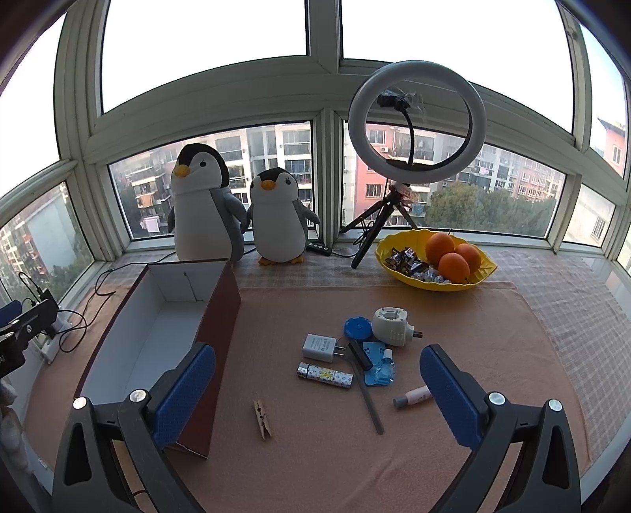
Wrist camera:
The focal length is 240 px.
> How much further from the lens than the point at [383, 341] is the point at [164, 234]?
29.4 centimeters
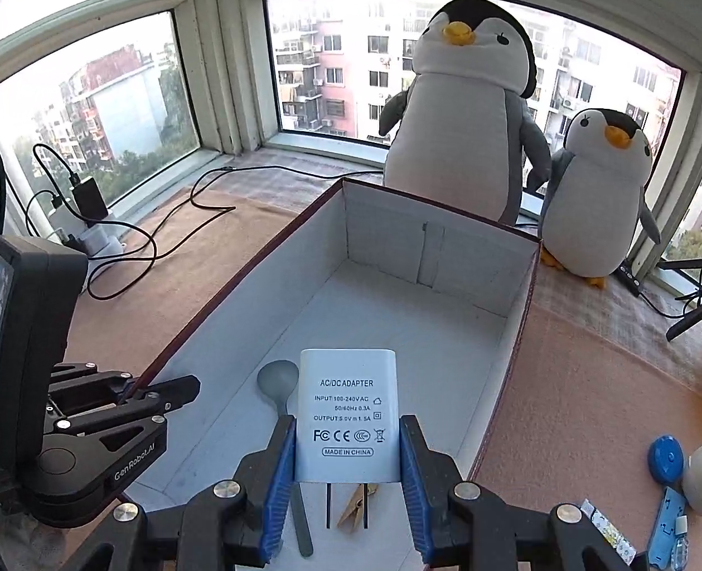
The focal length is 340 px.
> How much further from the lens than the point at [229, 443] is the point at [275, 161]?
34.4 centimeters
